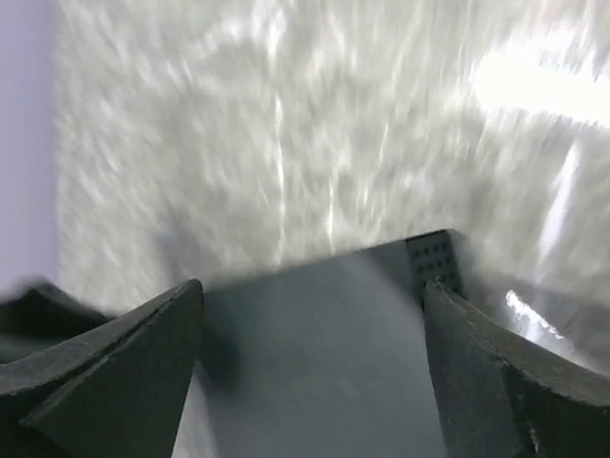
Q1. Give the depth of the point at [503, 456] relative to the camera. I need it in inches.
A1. The distance from the camera to the point at [503, 456] is 3.1 inches.

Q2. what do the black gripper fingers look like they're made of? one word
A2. Plastic

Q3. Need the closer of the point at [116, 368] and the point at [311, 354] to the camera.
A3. In this photo, of the point at [116, 368] and the point at [311, 354], the one closer to the camera is the point at [116, 368].

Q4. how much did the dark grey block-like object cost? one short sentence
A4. Can't tell its price from the photo.

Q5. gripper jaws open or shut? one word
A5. Open

